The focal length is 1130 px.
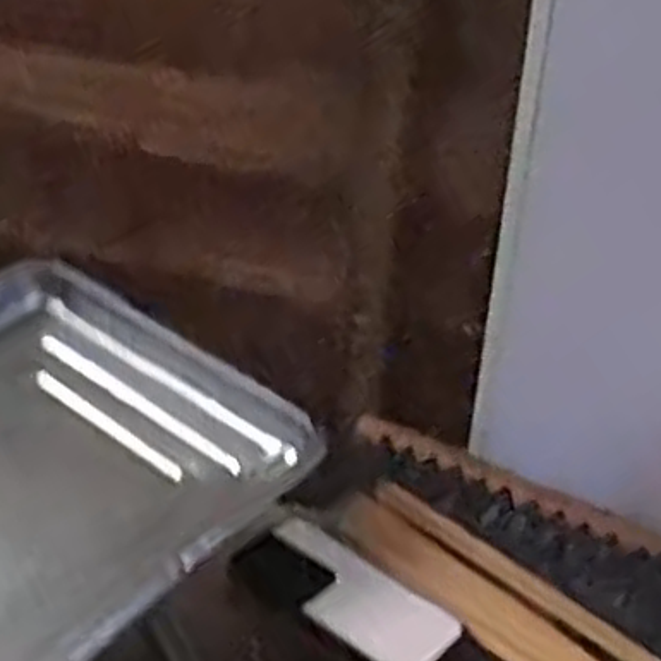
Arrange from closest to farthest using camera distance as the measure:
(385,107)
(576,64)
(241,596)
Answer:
(241,596) < (385,107) < (576,64)

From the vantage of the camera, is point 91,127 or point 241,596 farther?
point 91,127

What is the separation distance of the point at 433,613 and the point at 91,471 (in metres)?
0.271

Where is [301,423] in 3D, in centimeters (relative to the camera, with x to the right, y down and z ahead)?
(-2.2, 6.8, 83.2)

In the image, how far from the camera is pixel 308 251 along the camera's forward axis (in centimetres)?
104.0

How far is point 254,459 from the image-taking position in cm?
86.1

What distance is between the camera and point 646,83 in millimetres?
986

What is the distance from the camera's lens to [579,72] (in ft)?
3.387

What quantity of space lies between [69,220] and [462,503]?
46.8 cm

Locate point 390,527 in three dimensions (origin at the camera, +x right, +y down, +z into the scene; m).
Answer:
(0.047, 0.153, 0.870)

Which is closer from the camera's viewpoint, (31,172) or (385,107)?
(385,107)

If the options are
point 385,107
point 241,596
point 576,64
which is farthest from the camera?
point 576,64

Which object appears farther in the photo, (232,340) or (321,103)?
(232,340)

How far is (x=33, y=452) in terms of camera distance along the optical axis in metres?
0.855

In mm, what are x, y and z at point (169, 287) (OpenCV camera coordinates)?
(-156, -41, 1099)

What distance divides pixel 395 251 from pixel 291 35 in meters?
0.205

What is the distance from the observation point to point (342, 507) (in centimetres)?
87.7

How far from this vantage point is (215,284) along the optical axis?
42.75 inches

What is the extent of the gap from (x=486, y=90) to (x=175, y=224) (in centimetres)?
34.1

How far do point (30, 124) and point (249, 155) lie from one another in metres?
0.209

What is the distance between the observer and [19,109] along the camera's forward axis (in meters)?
1.047

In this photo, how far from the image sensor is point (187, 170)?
1.045 m

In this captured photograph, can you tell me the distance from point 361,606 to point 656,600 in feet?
0.777
